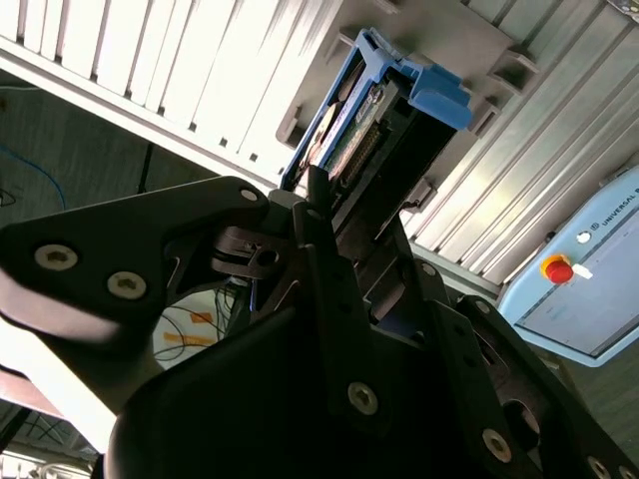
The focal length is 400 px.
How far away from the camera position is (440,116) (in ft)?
0.390

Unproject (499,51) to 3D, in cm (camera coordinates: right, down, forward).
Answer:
(18.5, -19.0, 40.0)

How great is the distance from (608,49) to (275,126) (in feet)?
1.184

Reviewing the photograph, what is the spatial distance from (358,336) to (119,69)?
0.473 metres

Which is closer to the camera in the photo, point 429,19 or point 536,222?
point 429,19

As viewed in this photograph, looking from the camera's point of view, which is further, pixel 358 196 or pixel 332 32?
pixel 332 32

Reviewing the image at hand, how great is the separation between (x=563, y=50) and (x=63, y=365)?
500mm

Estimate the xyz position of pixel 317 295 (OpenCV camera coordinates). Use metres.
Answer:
(0.000, 0.013, 0.086)

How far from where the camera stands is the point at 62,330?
6.6 cm

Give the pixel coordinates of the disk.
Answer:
(373, 104)

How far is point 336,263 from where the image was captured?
0.098m

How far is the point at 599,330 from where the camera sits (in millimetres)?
578

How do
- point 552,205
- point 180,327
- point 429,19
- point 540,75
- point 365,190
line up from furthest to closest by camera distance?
point 180,327
point 552,205
point 540,75
point 429,19
point 365,190

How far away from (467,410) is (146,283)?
0.212 ft

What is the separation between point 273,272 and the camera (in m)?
0.120

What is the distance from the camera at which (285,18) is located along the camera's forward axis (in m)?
0.402

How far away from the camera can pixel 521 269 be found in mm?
552

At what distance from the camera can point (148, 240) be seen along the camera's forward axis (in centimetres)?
8.0
